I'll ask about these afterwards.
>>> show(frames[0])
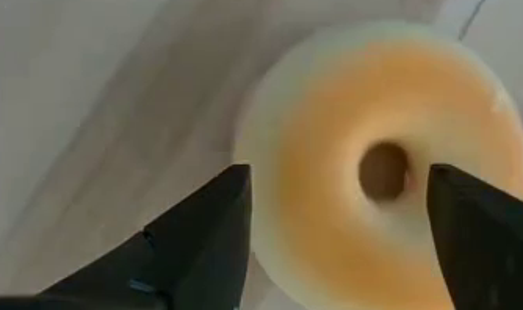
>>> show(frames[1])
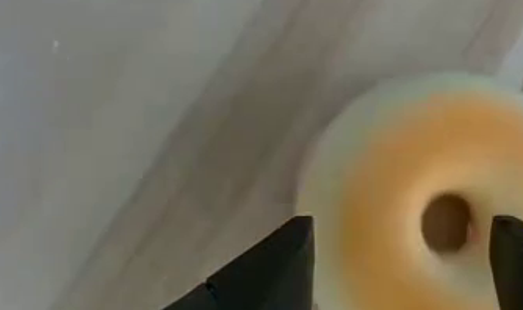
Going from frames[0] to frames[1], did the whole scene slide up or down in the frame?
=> down
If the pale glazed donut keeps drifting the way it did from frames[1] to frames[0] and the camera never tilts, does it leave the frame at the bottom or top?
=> top
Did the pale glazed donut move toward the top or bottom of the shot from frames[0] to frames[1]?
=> bottom
